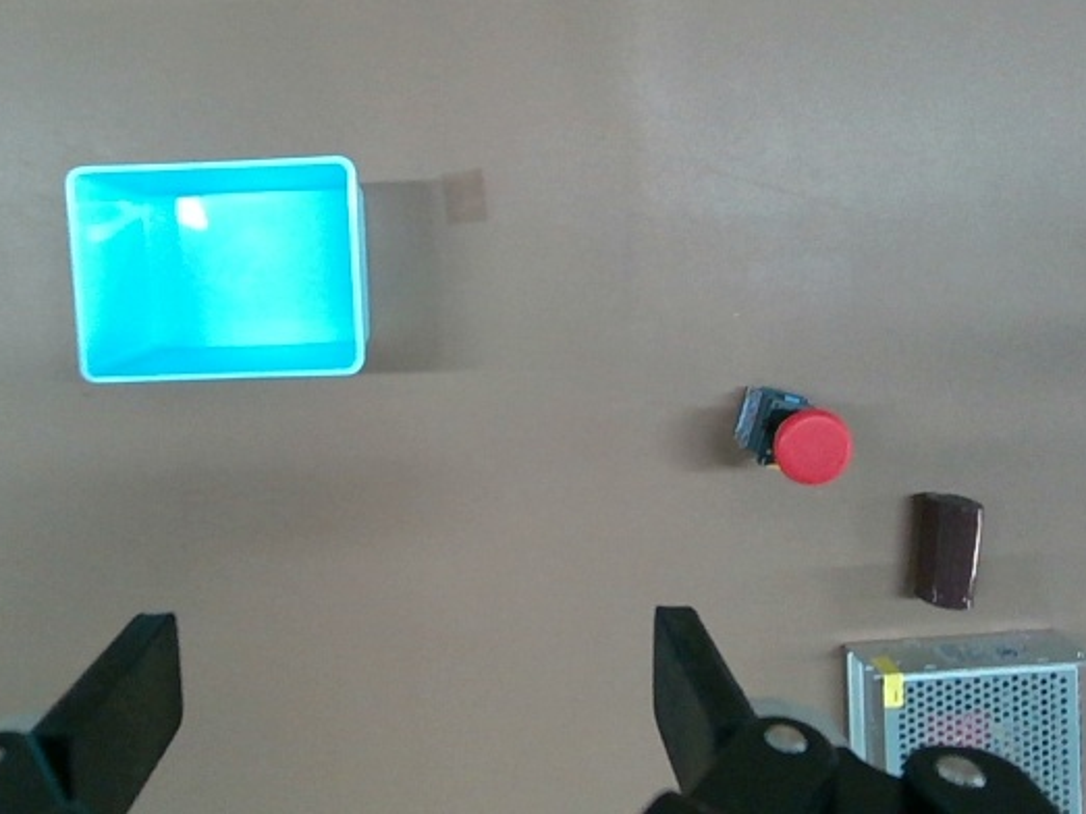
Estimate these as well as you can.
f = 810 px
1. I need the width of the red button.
0.038 metres
